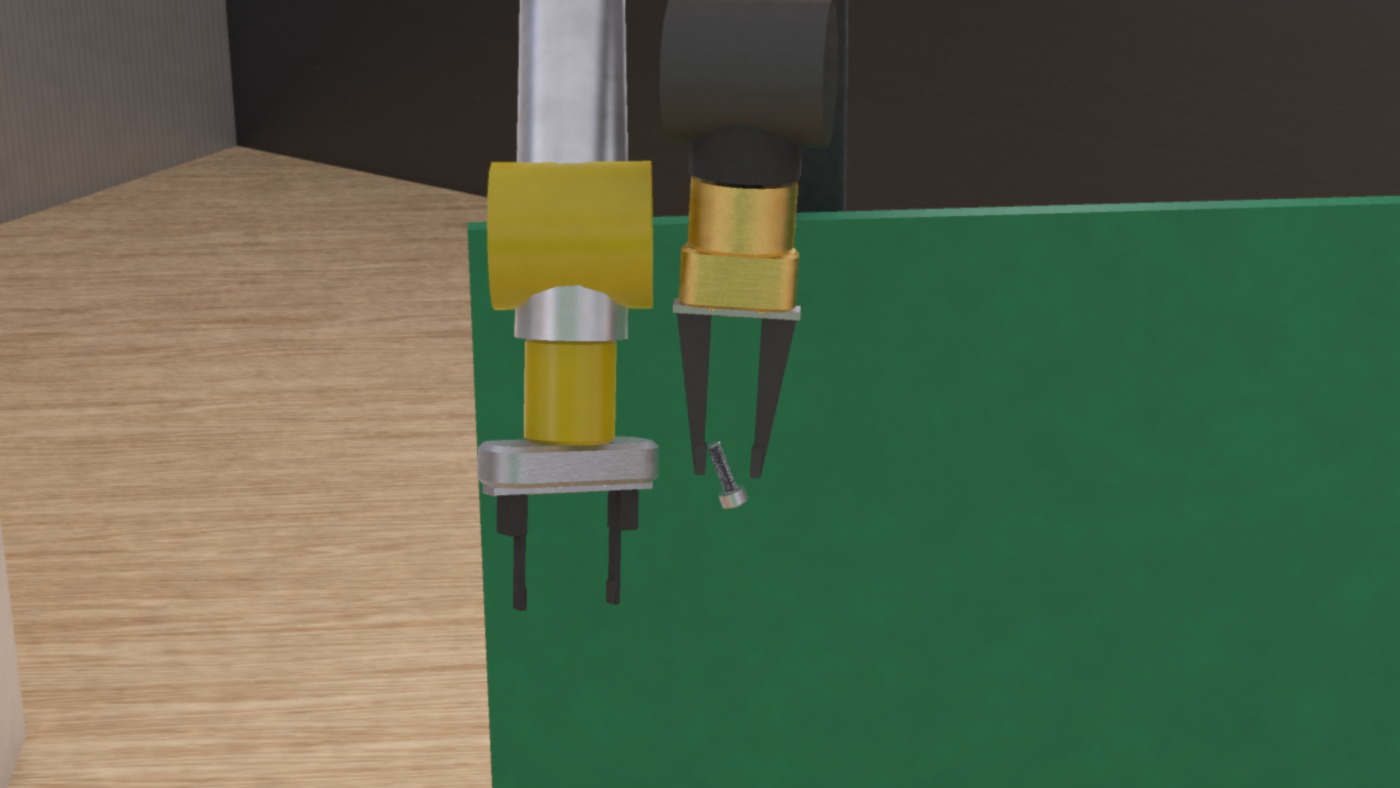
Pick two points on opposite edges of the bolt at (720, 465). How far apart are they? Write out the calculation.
Real span ≈ 4.7 cm
Opposite edges: (712, 443), (737, 506)
Apparent span = √((737 − 712)² + (506 − 443)²) = 68 px
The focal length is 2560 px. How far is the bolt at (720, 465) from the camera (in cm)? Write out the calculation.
Distance = focal length × real span ÷ apparent span = 2560 × 4.7 ÷ 68 = 176.9 cm
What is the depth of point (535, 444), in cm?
174.2
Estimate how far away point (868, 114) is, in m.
5.806
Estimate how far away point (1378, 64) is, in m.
5.085
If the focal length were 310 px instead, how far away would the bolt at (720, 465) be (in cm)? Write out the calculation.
Distance = focal length × real span ÷ apparent span = 310 × 4.7 ÷ 68 = 21.4 cm
